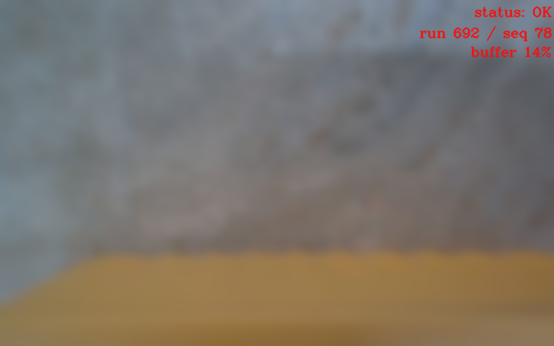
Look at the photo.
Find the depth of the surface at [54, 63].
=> Roughly 93 mm.
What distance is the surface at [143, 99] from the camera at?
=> Roughly 97 mm.
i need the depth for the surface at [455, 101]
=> Roughly 108 mm.
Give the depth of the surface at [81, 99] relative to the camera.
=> Roughly 95 mm.
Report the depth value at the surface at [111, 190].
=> Roughly 98 mm.
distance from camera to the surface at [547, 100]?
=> Roughly 110 mm.
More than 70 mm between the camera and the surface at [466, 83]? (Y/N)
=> Y.
